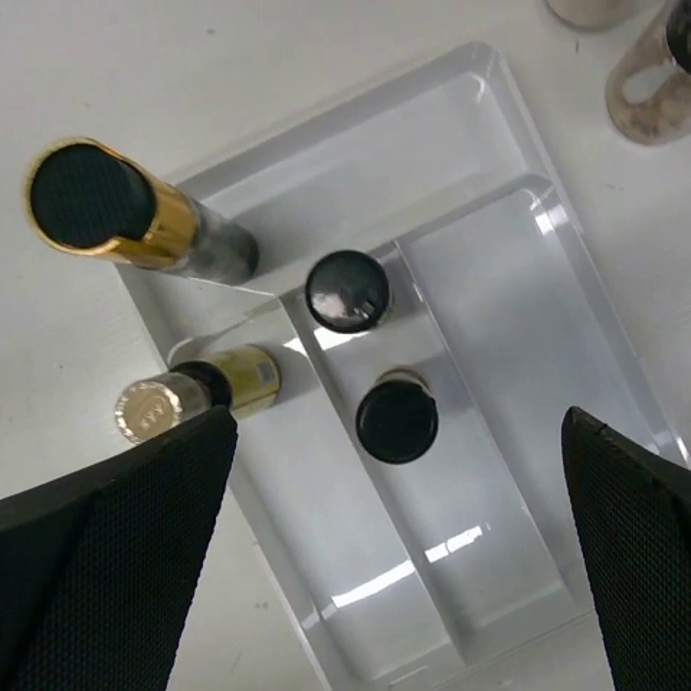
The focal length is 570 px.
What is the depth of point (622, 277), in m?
0.385
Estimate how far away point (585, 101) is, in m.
0.380
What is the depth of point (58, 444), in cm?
38.2
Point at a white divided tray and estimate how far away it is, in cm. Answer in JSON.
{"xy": [419, 569], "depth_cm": 38.2}
